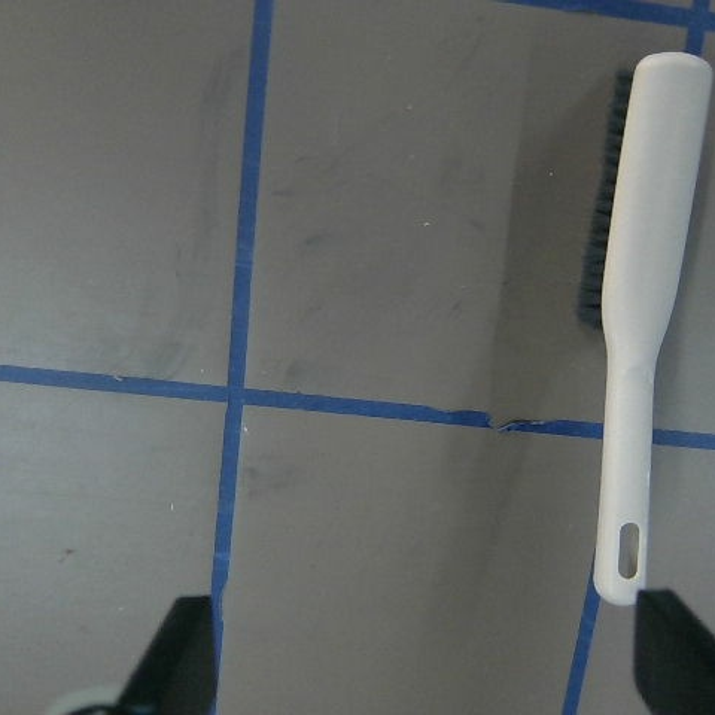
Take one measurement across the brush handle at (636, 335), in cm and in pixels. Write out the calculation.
True size ≈ 27.2 cm
Endpoints: (601, 596), (674, 52)
Size in pixels = √((674 − 601)² + (596 − 52)²) = 549 px
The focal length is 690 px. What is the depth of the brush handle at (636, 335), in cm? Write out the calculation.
Distance = focal length × true size / size in pixels = 690 × 27.2 / 549 = 34.2 cm
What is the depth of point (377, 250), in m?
0.393
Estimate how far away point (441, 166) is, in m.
0.385
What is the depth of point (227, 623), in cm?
43.7
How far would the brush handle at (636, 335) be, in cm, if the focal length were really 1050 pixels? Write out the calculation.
Distance = focal length × true size / size in pixels = 1050 × 27.2 / 549 = 52.0 cm
